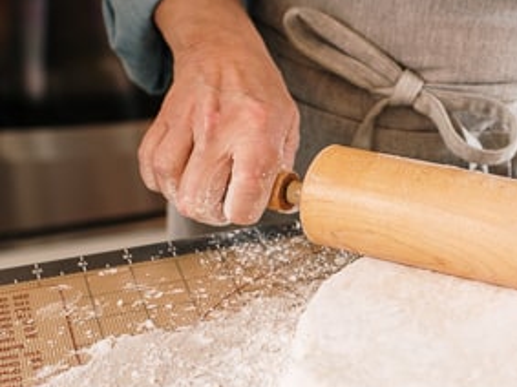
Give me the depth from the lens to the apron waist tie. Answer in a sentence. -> Along the camera's viewing axis, the apron waist tie is 4.3 ft out.
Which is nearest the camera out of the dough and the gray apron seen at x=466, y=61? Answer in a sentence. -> Between the dough and the gray apron seen at x=466, y=61, the lens is nearest to the dough.
